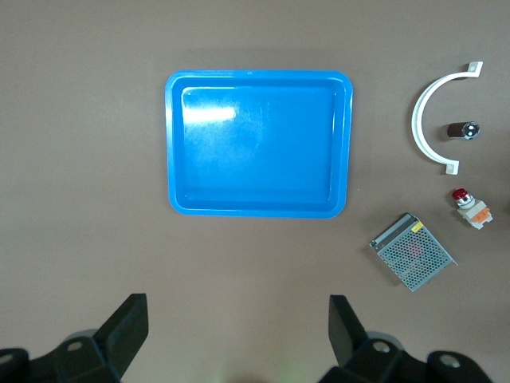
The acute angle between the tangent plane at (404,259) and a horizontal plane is 3°.
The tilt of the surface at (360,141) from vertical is 90°.
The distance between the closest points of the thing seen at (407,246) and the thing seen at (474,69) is 10 centimetres.
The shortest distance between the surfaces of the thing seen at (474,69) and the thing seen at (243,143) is 11 centimetres.
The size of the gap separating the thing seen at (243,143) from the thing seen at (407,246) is 9 centimetres.
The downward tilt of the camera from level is 79°.
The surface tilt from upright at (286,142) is 90°.
